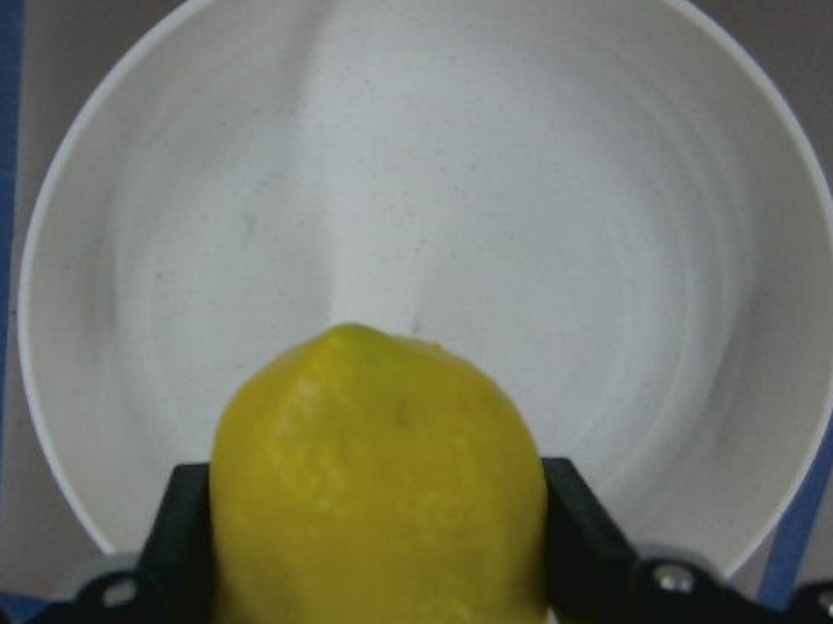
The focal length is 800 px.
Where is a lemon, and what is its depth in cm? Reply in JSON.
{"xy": [378, 494], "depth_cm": 12.2}
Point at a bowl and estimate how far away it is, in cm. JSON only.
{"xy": [462, 135], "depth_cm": 20.2}
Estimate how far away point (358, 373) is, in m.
0.131
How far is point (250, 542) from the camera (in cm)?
12.6
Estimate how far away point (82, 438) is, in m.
0.207
